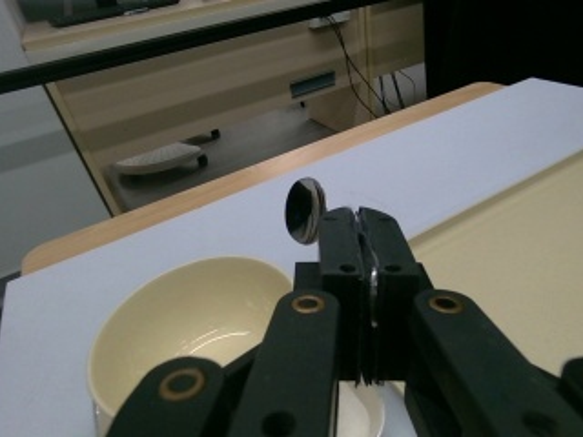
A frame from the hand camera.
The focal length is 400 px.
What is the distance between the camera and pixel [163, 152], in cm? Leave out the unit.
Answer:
191.4
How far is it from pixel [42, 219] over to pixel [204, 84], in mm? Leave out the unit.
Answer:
700
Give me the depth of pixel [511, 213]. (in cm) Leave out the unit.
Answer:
36.4
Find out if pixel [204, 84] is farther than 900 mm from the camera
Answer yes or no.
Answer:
Yes
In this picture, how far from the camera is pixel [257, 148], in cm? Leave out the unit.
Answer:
204.0
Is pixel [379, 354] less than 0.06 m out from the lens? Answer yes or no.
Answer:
No
